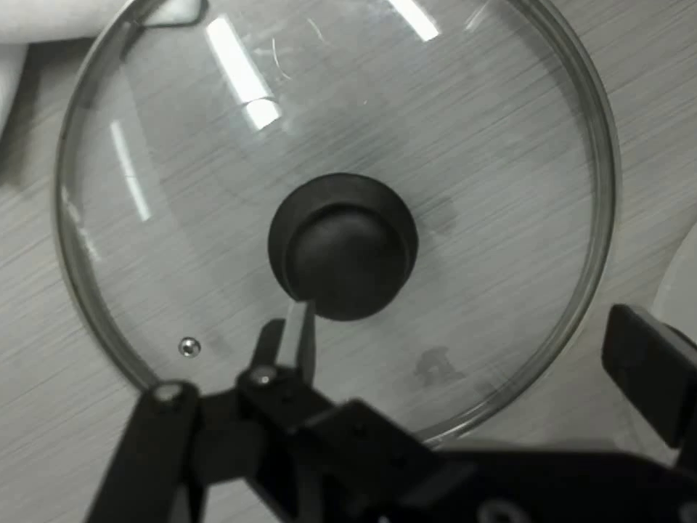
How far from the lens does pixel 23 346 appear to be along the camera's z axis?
25.9 centimetres

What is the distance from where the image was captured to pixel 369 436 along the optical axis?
0.297ft

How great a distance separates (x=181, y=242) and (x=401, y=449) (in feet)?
0.603

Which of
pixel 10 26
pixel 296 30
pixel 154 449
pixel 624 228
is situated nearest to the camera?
pixel 154 449

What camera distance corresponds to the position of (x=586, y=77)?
8.82 inches

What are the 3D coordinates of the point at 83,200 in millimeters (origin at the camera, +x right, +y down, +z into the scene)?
(-118, -27, 239)

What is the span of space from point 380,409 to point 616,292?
130 millimetres

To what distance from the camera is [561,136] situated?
0.760ft

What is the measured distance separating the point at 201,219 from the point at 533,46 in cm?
16.1

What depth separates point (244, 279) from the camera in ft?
0.826

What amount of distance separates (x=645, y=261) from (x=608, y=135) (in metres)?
0.064

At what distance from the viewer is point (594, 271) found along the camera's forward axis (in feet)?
0.806

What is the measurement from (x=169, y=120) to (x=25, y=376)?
14.6cm

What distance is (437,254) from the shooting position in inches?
9.78

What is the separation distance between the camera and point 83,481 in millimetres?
283

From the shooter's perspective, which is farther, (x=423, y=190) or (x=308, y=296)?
(x=423, y=190)

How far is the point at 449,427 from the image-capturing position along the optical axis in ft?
0.888

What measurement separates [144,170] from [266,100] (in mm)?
62

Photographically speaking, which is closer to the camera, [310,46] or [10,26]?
[10,26]

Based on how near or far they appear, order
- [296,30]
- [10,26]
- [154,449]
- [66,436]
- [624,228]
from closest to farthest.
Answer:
[154,449], [10,26], [296,30], [624,228], [66,436]

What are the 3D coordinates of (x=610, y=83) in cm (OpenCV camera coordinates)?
(11.2, -7.6, 22.6)

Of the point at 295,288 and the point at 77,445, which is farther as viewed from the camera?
the point at 77,445

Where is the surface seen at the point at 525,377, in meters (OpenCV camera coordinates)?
(0.088, 0.058, 0.263)
